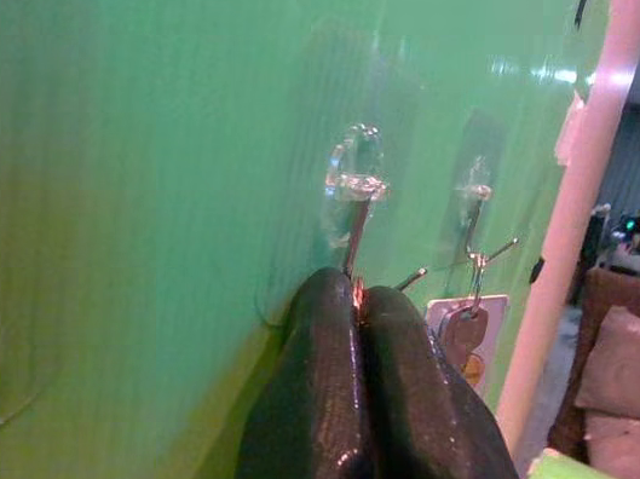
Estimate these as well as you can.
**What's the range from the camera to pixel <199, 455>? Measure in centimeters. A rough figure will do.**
9 cm.

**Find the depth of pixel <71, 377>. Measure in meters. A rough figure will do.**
0.07 m.

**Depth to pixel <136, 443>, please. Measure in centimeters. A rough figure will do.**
8 cm.

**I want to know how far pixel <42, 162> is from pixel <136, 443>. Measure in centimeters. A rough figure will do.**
5 cm.

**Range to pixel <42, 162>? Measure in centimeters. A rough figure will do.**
6 cm.

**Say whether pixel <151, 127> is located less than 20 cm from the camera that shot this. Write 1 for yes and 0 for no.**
1

